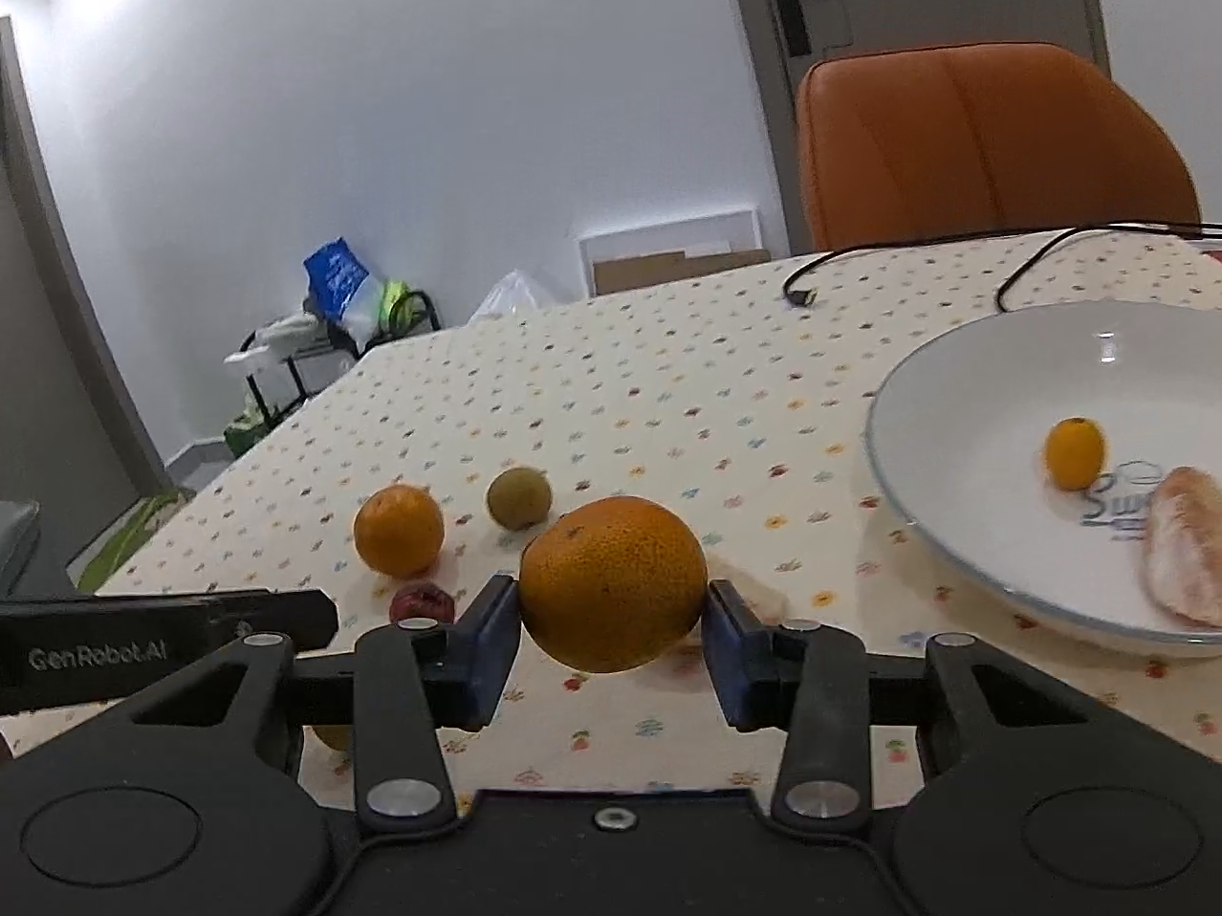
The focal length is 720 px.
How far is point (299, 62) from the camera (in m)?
1.704
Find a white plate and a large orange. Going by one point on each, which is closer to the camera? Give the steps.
White plate: pixel (1213, 392), depth ≈ 21.8 cm
Large orange: pixel (613, 582), depth ≈ 12.8 cm
Depths: 12.8 < 21.8
Closer: large orange
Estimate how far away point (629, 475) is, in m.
0.322
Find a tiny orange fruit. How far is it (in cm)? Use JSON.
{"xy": [1075, 444], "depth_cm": 21.3}
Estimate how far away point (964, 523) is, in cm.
21.4
